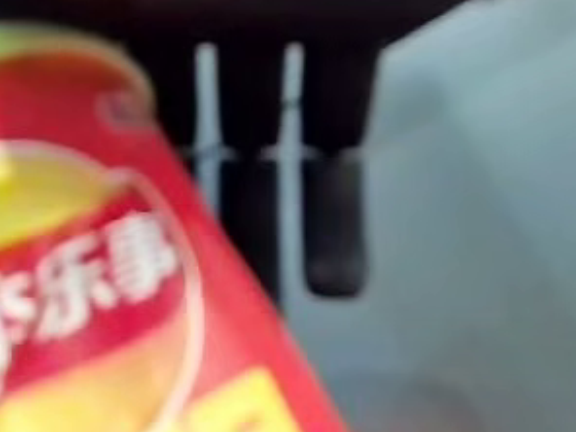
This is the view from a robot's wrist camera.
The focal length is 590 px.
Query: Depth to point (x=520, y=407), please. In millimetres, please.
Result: The camera is 263 millimetres from point (x=520, y=407).
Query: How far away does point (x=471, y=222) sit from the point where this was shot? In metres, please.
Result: Somewhere near 0.272 metres.
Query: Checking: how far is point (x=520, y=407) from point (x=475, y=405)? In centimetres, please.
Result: Looks like 1.8 centimetres.
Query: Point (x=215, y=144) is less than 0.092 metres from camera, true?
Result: No.
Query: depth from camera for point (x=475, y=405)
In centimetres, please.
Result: Its depth is about 26.3 centimetres.
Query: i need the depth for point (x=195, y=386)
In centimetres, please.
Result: 8.1 centimetres from the camera.
